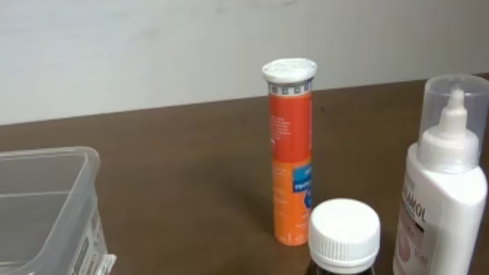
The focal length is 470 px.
<question>Suppose the white cap seen at (345, 229) is moved to where the white bottle seen at (444, 191) now sits. Which way does it go in the image, right or left?
A) left
B) right</question>
<answer>B</answer>
<question>False or true: from the camera, it is false that the white bottle seen at (444, 191) is right of the white cap seen at (345, 229)?
A) false
B) true</question>
<answer>A</answer>
<question>Moving the white cap seen at (345, 229) and the orange tube seen at (287, 73) only sideways so that one eclipses the other as seen from the camera, which gets eclipsed, the white cap seen at (345, 229) or the orange tube seen at (287, 73)?
A) the white cap
B) the orange tube</question>
<answer>B</answer>
